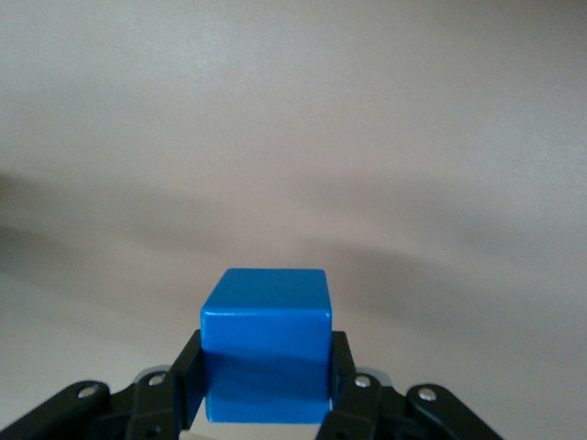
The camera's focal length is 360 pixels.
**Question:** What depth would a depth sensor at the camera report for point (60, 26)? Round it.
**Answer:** around 30 cm

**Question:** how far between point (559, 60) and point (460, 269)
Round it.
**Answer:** around 18 cm

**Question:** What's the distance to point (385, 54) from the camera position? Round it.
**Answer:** around 28 cm

